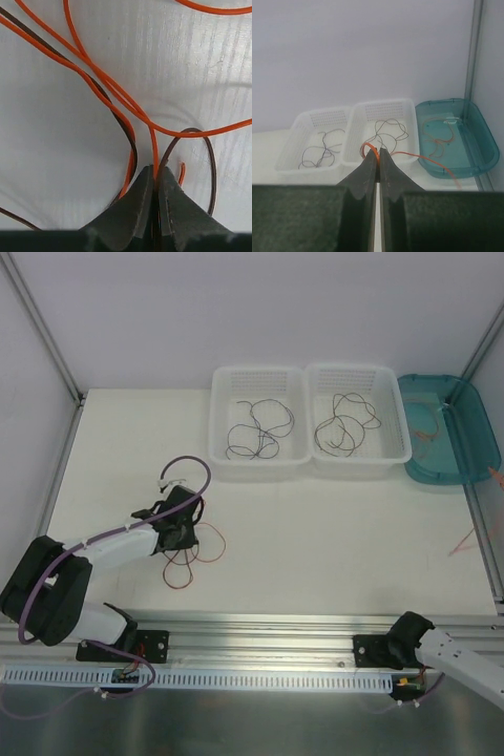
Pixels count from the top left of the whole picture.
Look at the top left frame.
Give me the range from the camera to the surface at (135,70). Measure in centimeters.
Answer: 13.6 cm
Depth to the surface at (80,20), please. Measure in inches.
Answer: 5.1 in
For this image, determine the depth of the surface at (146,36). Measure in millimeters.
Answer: 131 mm
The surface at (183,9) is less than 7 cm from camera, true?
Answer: no
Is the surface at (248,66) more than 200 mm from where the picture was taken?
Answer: no
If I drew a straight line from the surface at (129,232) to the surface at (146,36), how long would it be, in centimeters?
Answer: 8.3 cm
